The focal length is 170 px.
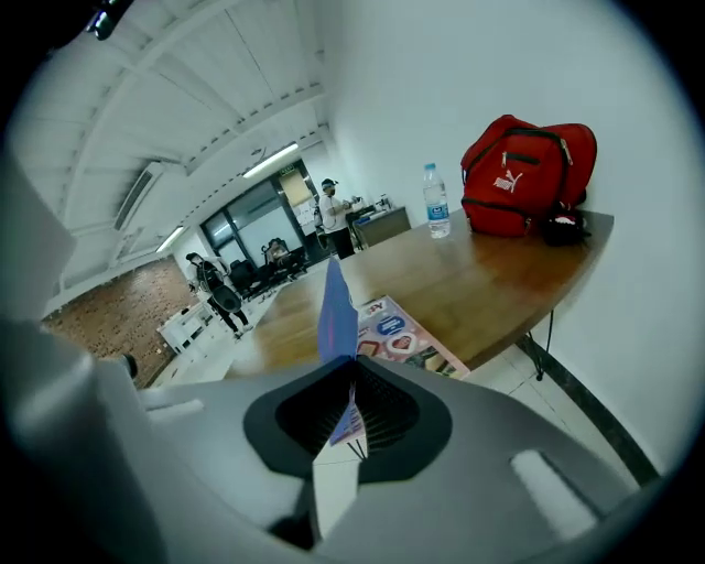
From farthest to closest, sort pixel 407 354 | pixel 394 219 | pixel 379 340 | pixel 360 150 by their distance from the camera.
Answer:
1. pixel 360 150
2. pixel 394 219
3. pixel 379 340
4. pixel 407 354

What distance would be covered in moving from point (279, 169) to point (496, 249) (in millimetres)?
4425

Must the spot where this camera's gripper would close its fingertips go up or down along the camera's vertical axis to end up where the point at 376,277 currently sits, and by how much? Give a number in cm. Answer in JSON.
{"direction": "up", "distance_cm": 5.3}

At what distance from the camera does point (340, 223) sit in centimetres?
250.8

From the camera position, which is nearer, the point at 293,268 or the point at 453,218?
the point at 453,218

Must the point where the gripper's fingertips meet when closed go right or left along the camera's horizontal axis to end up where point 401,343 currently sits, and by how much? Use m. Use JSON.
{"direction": "right", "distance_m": 0.068}

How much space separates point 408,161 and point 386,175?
20.76 inches

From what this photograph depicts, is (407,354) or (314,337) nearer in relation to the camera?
(407,354)

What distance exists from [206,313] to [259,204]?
3.40 metres

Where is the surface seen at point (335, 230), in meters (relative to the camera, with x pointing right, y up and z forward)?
(-0.284, 0.721, 2.526)

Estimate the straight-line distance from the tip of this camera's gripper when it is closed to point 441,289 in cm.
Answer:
22.3

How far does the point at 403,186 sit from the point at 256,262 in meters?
4.12

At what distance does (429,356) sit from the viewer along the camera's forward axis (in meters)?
0.17

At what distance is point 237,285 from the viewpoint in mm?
3860

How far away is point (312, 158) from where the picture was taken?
10.356 ft

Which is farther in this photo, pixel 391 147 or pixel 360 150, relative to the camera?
pixel 360 150

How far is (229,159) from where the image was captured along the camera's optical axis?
225.4cm

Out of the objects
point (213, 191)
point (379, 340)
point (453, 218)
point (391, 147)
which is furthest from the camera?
point (213, 191)

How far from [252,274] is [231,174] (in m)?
2.44

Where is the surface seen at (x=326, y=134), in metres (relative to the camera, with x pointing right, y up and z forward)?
(-0.547, 2.874, 2.752)

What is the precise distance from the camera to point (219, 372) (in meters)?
1.54

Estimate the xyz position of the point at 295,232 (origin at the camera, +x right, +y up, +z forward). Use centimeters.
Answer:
(-141.9, 108.5, 389.8)

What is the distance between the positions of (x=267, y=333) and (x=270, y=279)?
4.02 meters

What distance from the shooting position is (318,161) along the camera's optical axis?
3189 millimetres

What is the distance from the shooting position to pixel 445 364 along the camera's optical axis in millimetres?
151

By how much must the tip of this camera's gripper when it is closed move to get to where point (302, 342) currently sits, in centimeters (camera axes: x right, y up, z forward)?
(-9.2, -7.2, 19.6)

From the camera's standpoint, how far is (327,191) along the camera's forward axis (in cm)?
237.0
